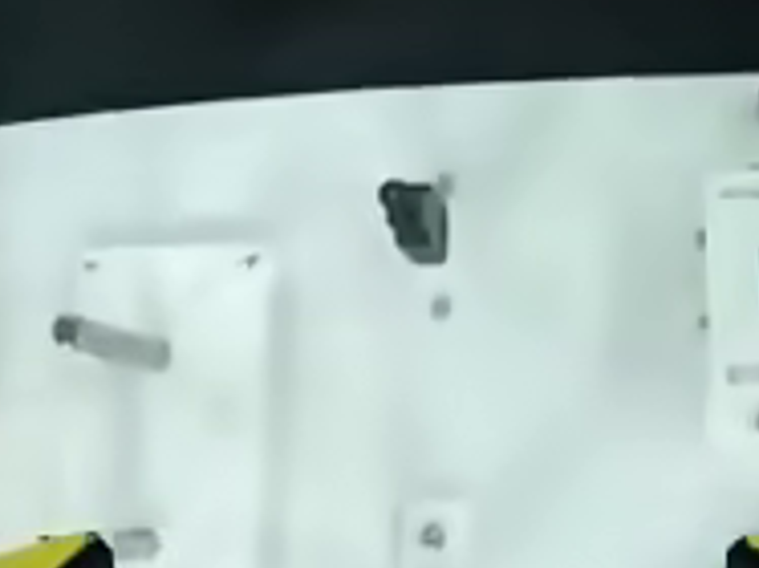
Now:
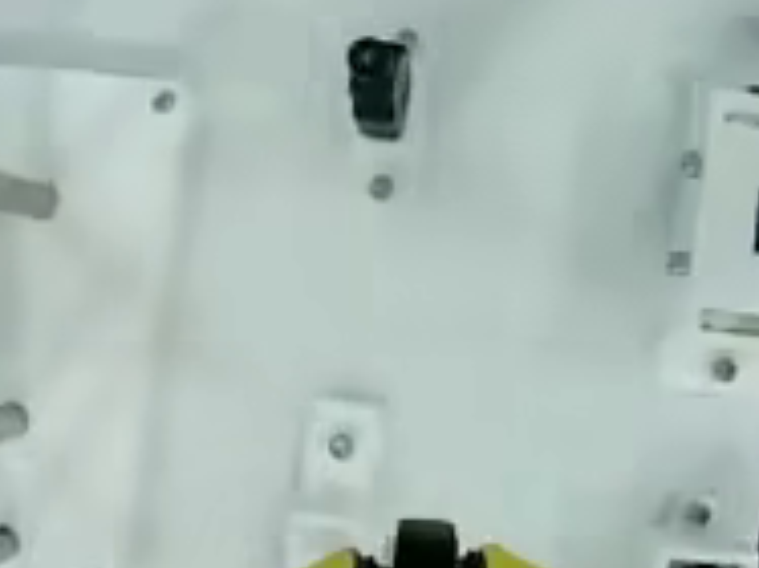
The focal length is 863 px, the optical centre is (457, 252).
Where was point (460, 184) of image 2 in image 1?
[505, 294]
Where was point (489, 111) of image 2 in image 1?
[524, 229]
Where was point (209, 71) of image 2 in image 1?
[285, 231]
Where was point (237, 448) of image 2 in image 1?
[342, 549]
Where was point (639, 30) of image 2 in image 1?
[643, 136]
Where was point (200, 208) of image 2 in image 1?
[291, 347]
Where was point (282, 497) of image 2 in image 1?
out of view
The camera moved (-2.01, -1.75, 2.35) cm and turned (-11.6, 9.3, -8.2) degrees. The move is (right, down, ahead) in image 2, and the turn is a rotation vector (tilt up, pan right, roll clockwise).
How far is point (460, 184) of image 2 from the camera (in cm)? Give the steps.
In image 1: (505, 294)
Lens distortion: small
Corrected for the turn = (505, 294) rotated by (11.6, -9.3, 8.2) degrees = (370, 115)
Parallax in x = 370 - 460 = -90 px
Pixels from centre = 370 - 457 = -87 px
Depth = (focal length × move right - pixels from centre × move ahead) / parallax = (863 × (-2.01) - (-87) × 2.35) / (-90) = (-1734.63 - (-204.45)) / (-90) = -1530.18 / (-90) = 17.0 cm
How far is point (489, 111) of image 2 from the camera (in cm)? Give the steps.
In image 1: (524, 229)
Lens distortion: small
Corrected for the turn = (524, 229) rotated by (11.6, -9.3, 8.2) degrees = (399, 51)
Parallax in x = 399 - 489 = -90 px
Pixels from centre = 399 - 457 = -58 px
Depth = (focal length × move right - pixels from centre × move ahead) / parallax = (863 × (-2.01) - (-58) × 2.35) / (-90) = (-1734.63 - (-136.3)) / (-90) = -1598.33 / (-90) = 17.8 cm
